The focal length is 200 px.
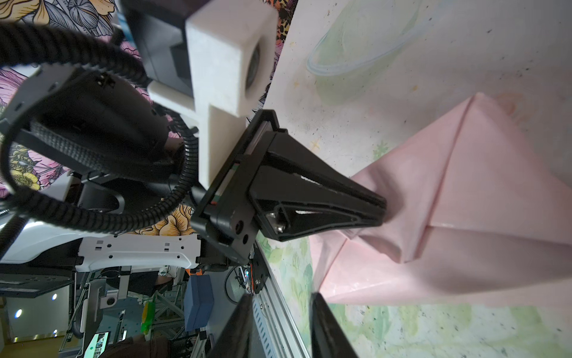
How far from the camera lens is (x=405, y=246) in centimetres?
10.7

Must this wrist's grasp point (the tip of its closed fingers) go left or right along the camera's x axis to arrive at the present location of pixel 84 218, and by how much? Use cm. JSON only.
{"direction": "left", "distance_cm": 9.2}

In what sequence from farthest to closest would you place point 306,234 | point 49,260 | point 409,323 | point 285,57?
point 285,57 > point 49,260 > point 409,323 > point 306,234

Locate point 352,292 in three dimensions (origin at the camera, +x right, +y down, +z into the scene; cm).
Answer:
(4.7, 6.2, 13.1)

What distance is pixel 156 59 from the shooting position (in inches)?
2.97

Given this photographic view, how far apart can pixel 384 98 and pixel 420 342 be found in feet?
0.91

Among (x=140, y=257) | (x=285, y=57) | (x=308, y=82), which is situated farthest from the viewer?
(x=285, y=57)

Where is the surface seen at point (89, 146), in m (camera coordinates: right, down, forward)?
(-0.114, -0.024, 0.119)

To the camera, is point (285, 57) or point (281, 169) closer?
point (281, 169)

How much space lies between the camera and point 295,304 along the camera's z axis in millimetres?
373

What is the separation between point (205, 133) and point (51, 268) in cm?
39.4

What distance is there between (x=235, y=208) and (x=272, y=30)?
7.8 centimetres

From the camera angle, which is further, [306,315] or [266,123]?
[306,315]

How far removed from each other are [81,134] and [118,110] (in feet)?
0.08

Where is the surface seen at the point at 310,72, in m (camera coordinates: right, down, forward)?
(0.066, -0.243, 0.444)

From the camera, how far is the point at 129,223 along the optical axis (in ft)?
0.37

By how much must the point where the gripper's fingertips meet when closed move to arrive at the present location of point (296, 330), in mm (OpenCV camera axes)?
(30, 185, 265)

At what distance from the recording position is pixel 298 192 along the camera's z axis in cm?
11.7

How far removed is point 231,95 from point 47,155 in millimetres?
151

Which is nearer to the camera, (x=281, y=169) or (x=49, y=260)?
(x=281, y=169)

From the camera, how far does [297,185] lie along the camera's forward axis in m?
0.12

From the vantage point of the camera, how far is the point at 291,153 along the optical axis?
5.06 inches

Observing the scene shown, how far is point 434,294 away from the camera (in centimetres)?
9.7

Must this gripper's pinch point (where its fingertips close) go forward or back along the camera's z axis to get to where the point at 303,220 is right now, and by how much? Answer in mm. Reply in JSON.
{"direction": "forward", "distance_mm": 53}

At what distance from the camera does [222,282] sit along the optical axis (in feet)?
2.28

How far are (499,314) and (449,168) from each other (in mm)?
158

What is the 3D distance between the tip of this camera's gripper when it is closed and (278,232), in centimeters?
6.0
